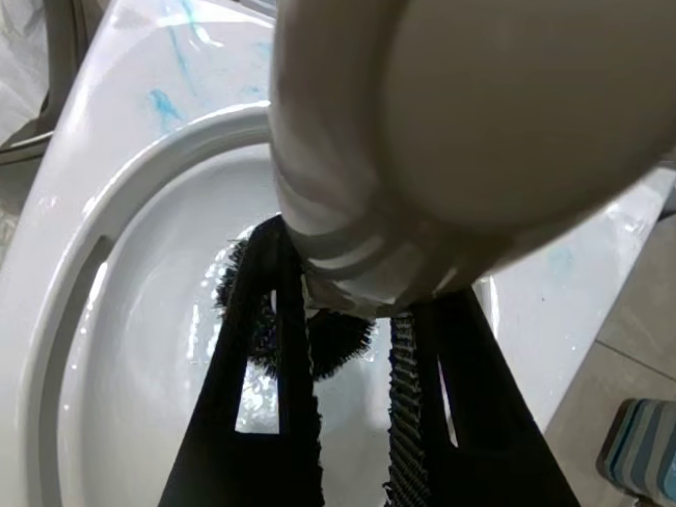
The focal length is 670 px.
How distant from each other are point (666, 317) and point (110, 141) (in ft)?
2.353

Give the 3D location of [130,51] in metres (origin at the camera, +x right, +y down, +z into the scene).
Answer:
(-0.145, -0.141, 0.456)

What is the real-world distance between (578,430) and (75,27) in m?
0.721

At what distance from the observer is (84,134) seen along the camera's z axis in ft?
1.465

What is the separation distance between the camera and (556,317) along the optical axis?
0.447m

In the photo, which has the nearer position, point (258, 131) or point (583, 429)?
point (258, 131)

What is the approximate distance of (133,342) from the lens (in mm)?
543

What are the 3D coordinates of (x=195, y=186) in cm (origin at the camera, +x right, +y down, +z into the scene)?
(-11.3, -5.4, 52.3)

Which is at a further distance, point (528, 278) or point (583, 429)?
point (583, 429)

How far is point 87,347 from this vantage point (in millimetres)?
495

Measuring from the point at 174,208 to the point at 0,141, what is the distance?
6.68 inches

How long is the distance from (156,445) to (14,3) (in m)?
0.415

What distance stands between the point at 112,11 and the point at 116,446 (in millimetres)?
327

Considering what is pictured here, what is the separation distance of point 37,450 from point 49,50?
0.358 metres

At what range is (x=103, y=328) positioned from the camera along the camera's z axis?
0.512m

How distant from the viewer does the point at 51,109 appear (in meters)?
0.577

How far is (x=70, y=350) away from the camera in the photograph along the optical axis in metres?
0.485

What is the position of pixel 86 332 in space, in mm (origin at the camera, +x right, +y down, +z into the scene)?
(-192, 60, 493)

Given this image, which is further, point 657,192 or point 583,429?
point 583,429

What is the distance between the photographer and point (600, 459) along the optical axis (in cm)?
83.2

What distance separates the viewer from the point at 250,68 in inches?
17.97
